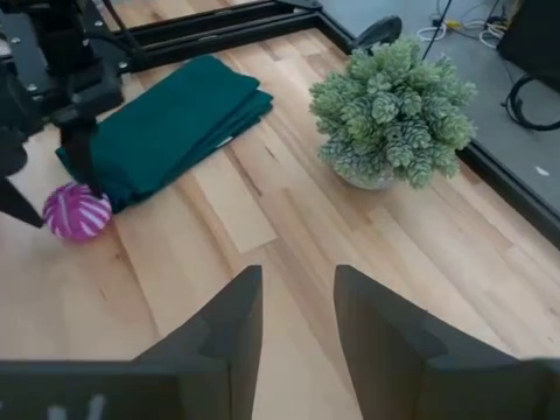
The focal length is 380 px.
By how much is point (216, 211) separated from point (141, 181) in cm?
8.1

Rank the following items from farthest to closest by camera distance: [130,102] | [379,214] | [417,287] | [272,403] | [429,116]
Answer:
[130,102], [379,214], [417,287], [429,116], [272,403]

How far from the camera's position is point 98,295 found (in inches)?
12.75

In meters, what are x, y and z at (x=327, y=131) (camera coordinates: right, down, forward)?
(0.045, -0.075, 0.365)

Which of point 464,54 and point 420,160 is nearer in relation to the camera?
point 420,160

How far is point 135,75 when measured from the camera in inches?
19.63

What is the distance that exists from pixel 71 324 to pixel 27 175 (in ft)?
0.593

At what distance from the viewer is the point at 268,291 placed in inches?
13.50

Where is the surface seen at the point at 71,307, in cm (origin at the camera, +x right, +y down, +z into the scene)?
(-17.7, 8.3, 31.5)

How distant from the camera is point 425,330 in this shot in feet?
0.223

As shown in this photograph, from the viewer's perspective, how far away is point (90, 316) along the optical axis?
1.025ft

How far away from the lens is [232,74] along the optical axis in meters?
0.492

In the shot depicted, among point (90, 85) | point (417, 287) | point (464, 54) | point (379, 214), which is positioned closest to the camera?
point (90, 85)

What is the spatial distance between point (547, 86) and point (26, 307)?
2477mm

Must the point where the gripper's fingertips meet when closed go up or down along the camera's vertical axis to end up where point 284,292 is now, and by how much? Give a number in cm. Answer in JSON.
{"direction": "down", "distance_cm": 5.5}

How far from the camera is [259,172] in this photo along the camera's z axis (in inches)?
16.66

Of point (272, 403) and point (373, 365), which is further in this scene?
point (272, 403)

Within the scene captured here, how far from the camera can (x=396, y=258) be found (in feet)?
1.234

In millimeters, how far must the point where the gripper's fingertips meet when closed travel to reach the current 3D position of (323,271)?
255

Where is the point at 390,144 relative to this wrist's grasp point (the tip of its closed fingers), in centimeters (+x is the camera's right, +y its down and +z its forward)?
(8.6, -7.5, 21.5)

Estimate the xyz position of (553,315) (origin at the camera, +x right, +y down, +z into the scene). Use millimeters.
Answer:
(255, 98, 358)

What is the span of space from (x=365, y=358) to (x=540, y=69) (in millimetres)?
2536

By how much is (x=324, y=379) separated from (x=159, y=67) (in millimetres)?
441

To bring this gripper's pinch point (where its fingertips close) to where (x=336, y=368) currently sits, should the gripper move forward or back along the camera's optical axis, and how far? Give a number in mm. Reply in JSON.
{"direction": "forward", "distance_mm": 200}

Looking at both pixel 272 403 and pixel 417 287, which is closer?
pixel 272 403

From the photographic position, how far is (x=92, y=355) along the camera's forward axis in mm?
295

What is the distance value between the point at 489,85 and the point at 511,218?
194.8 cm
